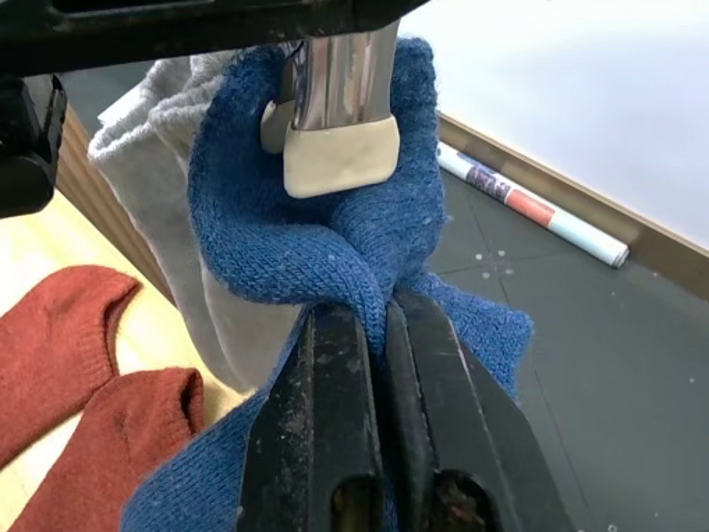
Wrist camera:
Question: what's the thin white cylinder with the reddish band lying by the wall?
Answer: a whiteboard marker

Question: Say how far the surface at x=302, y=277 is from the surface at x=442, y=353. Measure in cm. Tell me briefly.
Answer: Somewhere around 2.7 cm.

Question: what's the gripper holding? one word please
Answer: sock

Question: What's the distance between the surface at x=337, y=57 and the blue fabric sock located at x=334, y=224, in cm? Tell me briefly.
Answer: Close to 3.3 cm.

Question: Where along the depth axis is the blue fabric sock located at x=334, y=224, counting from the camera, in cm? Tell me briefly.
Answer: About 10.6 cm.

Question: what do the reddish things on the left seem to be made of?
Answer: they look like they're made of soft knitted fabric.

